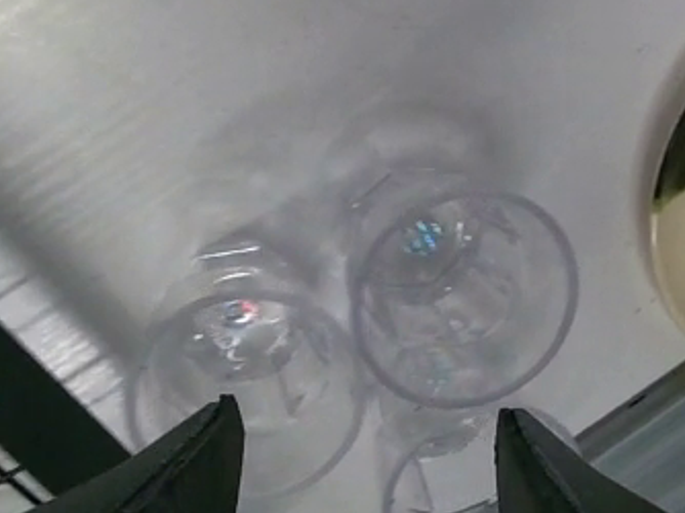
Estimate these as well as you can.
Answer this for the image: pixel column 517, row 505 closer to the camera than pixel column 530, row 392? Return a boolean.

True

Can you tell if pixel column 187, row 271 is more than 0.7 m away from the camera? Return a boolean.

False

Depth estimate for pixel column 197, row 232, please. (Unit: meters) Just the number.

0.270

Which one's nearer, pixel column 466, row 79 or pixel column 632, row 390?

pixel column 466, row 79

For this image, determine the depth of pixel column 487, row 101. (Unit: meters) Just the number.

0.272

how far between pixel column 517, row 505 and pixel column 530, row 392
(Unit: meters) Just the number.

0.192

